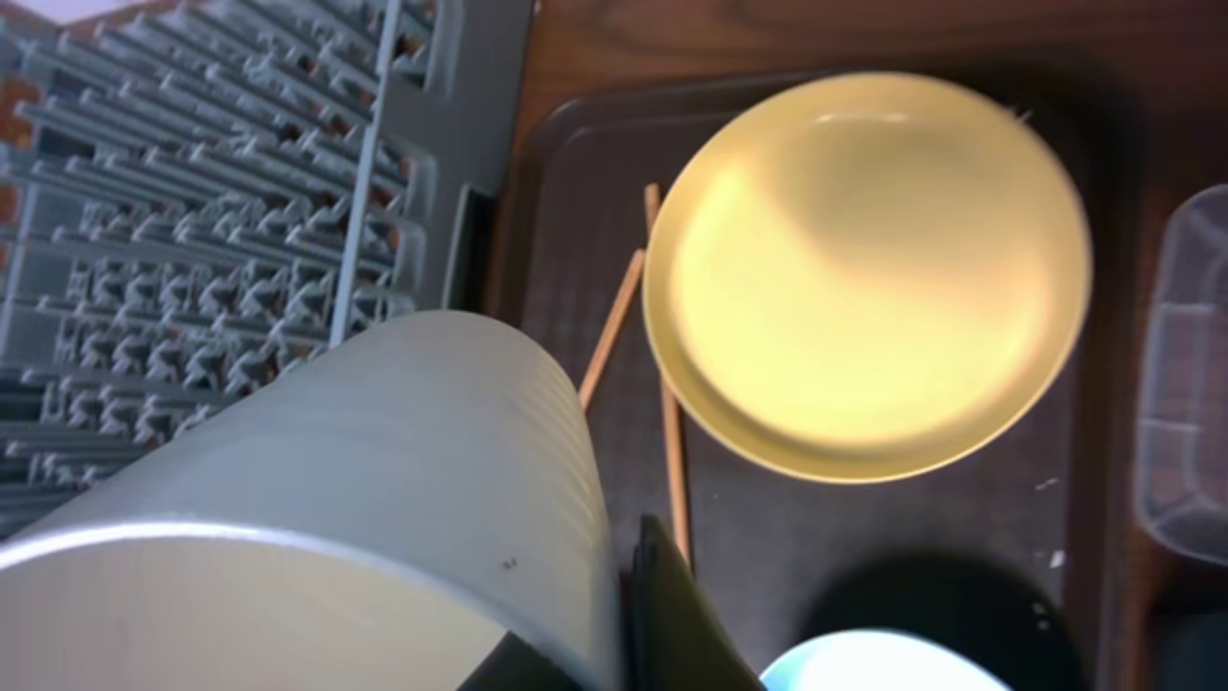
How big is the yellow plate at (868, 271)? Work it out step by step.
Physical size ≈ 18.4 cm
Opposite edges: (866, 73), (866, 480)
Apparent size = 480 - 73 = 407 px
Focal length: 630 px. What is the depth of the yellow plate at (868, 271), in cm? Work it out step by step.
Depth = focal length * physical size / apparent size = 630 * 18.4 / 407 = 28.5 cm
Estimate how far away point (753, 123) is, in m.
0.31
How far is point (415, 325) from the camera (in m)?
0.13
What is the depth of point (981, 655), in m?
0.25
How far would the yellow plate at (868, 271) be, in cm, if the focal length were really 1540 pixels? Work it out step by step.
Depth = focal length * physical size / apparent size = 1540 * 18.4 / 407 = 69.6 cm
